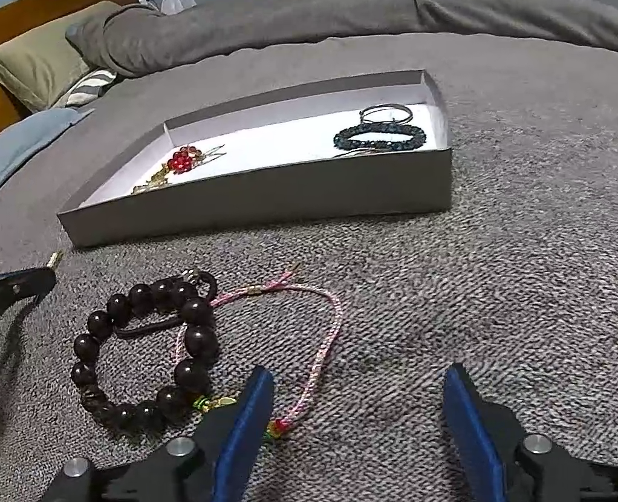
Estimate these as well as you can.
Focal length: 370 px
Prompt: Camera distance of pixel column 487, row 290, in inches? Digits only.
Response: 5.6

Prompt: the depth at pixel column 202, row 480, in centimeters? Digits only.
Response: 6.5

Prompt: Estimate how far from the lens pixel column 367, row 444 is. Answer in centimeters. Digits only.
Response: 11.9

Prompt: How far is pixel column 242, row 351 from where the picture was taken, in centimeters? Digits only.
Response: 15.2

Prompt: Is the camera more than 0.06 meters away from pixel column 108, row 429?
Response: yes

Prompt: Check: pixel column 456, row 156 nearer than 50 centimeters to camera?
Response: yes

